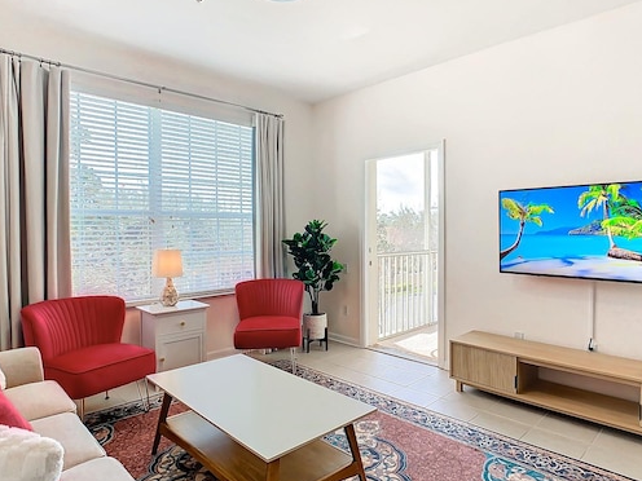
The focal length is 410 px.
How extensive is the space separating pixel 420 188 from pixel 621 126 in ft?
8.73

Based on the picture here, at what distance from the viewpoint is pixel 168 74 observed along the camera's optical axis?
3.80 meters

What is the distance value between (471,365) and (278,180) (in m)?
2.70

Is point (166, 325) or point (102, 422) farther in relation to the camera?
point (166, 325)

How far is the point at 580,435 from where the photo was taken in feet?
7.91

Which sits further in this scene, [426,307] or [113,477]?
[426,307]

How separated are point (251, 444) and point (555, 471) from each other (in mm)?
1619

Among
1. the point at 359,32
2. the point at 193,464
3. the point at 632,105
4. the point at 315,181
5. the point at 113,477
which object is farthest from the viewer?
the point at 315,181

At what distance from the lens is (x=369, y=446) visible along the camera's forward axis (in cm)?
237

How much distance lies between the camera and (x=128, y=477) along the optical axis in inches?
58.2

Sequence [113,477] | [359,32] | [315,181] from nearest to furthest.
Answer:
[113,477] → [359,32] → [315,181]

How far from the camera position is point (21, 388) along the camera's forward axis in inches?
85.6

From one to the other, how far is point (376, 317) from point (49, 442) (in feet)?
12.4

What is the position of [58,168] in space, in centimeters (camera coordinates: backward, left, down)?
(-315, 192, -53)

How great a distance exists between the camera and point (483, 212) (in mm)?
3393

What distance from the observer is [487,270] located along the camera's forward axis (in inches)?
132

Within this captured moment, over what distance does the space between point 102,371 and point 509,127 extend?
340 centimetres

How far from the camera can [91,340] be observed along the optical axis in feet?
9.98

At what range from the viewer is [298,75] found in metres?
4.02

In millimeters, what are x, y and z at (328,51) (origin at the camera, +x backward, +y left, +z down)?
(-3420, -66, -1563)

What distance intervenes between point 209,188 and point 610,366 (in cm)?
358

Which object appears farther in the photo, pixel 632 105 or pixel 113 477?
pixel 632 105

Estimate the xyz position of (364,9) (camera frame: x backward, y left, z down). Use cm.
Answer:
(-274, -29, -153)
